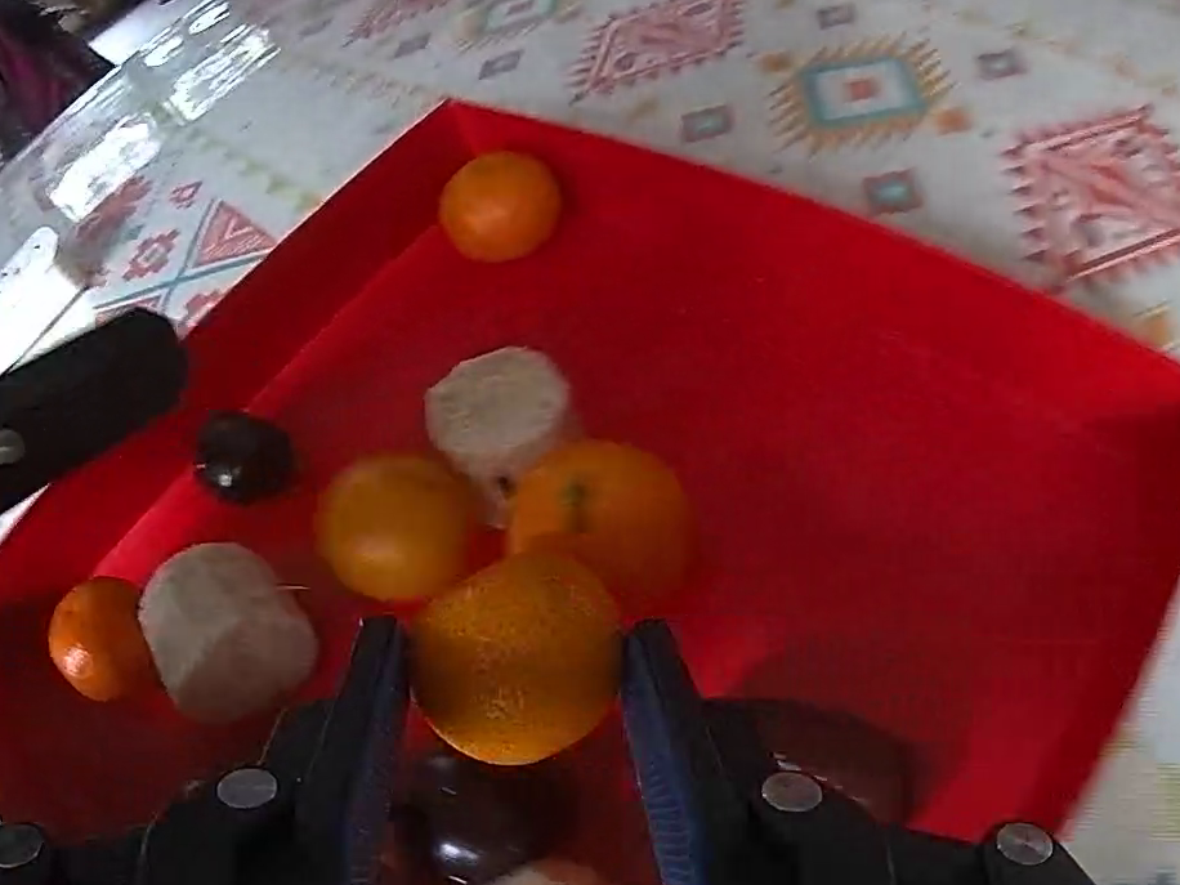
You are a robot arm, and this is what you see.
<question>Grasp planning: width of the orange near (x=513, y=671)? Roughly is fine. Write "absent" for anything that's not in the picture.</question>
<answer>3 centimeters</answer>
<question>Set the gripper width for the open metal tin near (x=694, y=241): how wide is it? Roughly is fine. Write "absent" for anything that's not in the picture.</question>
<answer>absent</answer>
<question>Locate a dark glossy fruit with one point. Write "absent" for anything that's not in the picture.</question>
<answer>(x=478, y=821)</answer>
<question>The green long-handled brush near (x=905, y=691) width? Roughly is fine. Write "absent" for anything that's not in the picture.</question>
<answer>absent</answer>
